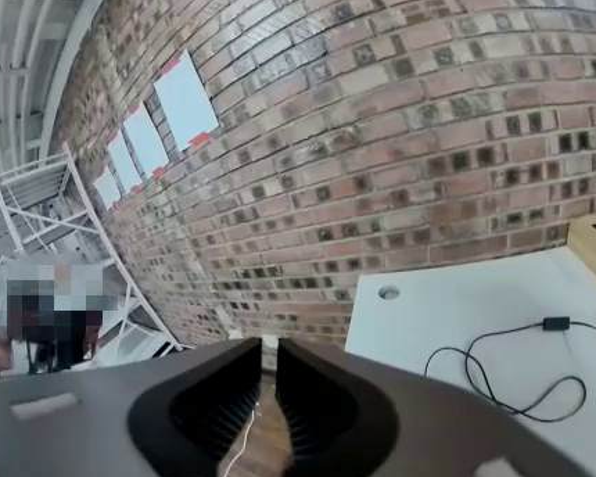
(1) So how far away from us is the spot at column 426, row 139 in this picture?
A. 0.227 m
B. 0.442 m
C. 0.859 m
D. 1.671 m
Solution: B
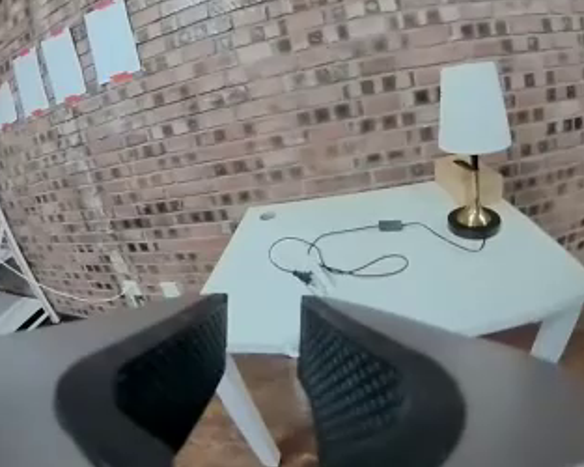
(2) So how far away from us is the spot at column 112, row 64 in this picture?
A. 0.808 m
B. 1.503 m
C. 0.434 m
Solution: A
